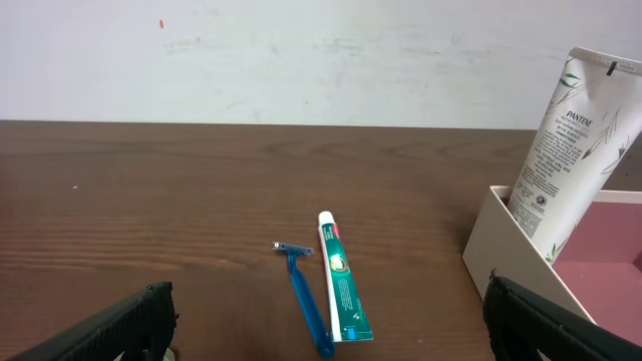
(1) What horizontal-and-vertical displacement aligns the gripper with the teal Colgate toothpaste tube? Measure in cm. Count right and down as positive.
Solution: (+2.1, +14.7)
